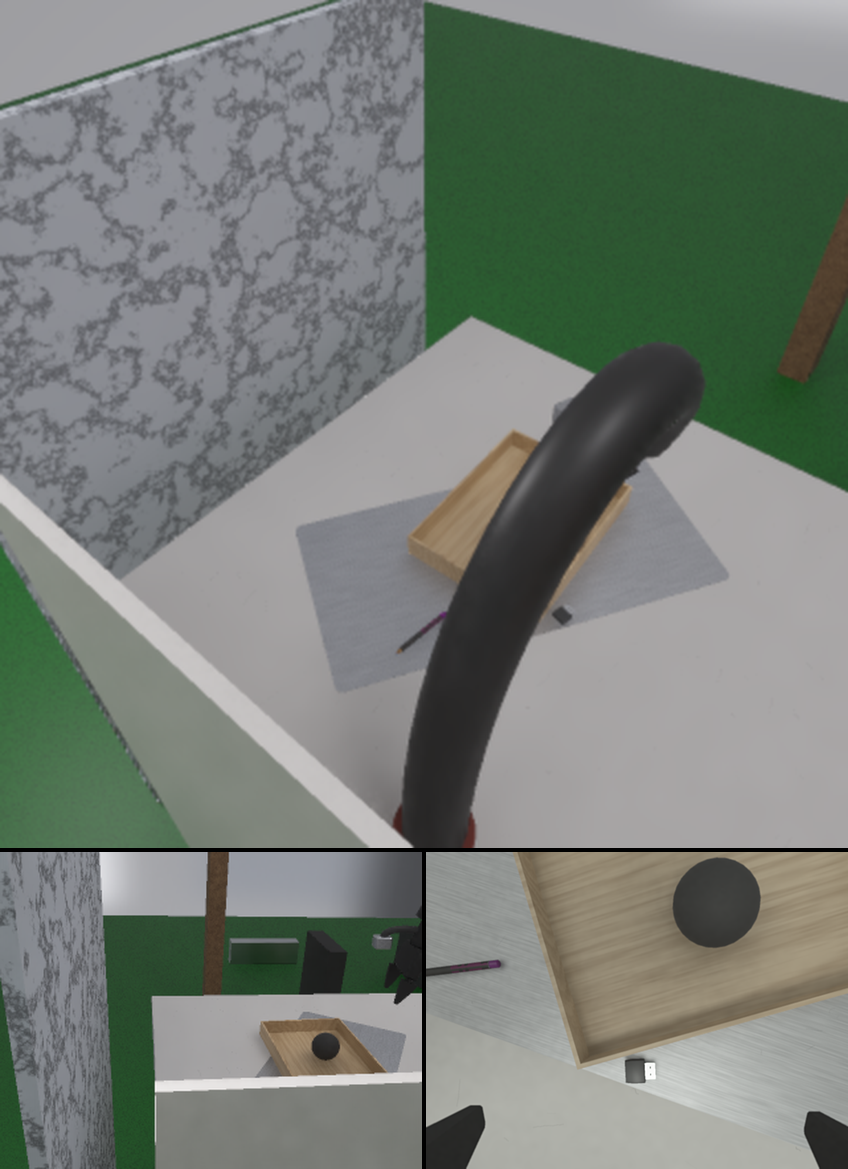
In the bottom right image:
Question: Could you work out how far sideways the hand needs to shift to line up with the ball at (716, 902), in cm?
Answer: Right 4.7 cm

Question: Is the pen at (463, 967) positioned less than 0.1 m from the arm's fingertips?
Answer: No

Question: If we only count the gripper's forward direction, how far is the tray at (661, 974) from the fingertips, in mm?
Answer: 199 mm

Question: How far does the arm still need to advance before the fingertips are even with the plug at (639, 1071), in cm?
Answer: 17.0 cm

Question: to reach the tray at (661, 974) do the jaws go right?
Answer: Yes

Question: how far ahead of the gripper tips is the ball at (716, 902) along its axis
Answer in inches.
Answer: 5.9 in

